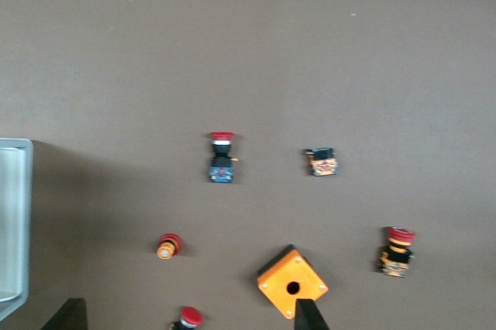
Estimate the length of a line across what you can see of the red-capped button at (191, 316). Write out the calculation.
True span ≈ 3.9 cm
Endpoints: (182, 310), (202, 323)
Span in pixels = √((202 − 182)² + (323 − 310)²) = 24 px
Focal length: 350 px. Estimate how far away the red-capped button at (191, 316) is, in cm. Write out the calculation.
Distance from the camera = focal length × true span / span in pixels = 350 × 3.9 / 24 = 56.9 cm
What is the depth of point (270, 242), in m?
0.586
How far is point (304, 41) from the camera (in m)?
0.539
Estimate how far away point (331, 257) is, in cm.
58.4
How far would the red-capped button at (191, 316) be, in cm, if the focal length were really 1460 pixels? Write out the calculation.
Distance from the camera = focal length × true span / span in pixels = 1460 × 3.9 / 24 = 237.2 cm
